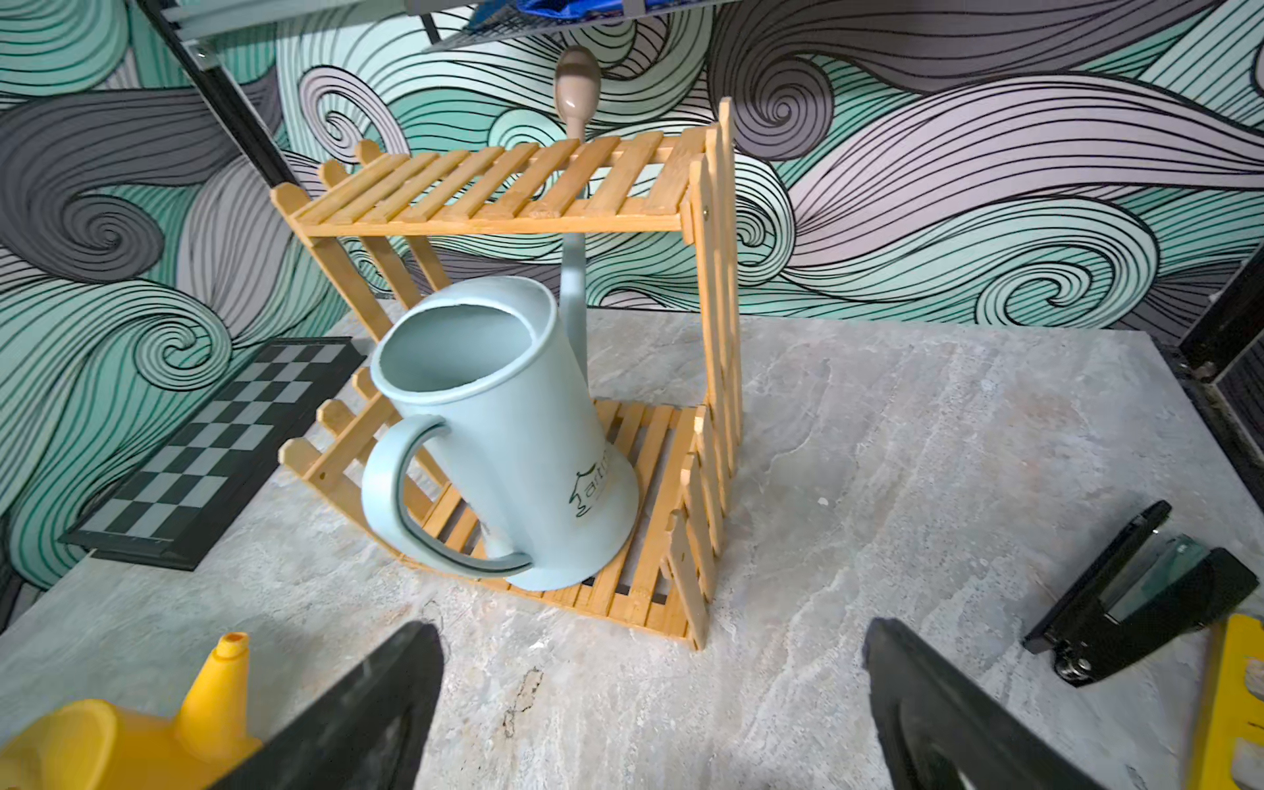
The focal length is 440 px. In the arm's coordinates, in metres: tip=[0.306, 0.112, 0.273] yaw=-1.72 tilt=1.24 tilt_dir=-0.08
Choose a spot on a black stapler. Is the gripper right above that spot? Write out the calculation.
Black stapler: pixel (1143, 596)
Going straight down, the gripper lands at: (716, 780)
Offset right in the picture ≈ 0.298 m
Offset up in the picture ≈ 0.089 m
Picture right, in the arm's axes = (cos(yaw), sin(yaw)) = (cos(-1.72), sin(-1.72)) = (-0.149, -0.989)
Picture up, in the arm's axes = (-sin(yaw), cos(yaw)) = (0.989, -0.149)
Move = offset right · picture right + offset up · picture up = 0.298 · (-0.149, -0.989) + 0.089 · (0.989, -0.149) = (0.044, -0.308) m
Target = tip + move = (0.306, 0.112) + (0.044, -0.308) = (0.350, -0.196) m
Distance to move = √(0.044² + (-0.308)²) = 0.311 m
Lined up (within 0.02 m)? 0.311 ≥ 0.02, so no
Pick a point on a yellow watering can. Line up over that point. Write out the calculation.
Yellow watering can: pixel (191, 747)
Going straight down, the gripper lands at: (716, 780)
Offset right in the picture ≈ -0.350 m
Offset up in the picture ≈ 0.012 m
Picture right, in the arm's axes = (cos(yaw), sin(yaw)) = (cos(-1.72), sin(-1.72)) = (-0.149, -0.989)
Picture up, in the arm's axes = (-sin(yaw), cos(yaw)) = (0.989, -0.149)
Move = offset right · picture right + offset up · picture up = -0.350 · (-0.149, -0.989) + 0.012 · (0.989, -0.149) = (0.064, 0.344) m
Target = tip + move = (0.306, 0.112) + (0.064, 0.344) = (0.370, 0.456) m
Distance to move = √(0.064² + 0.344²) = 0.350 m
Lined up to begin with (within 0.02 m)? 0.350 ≥ 0.02, so no
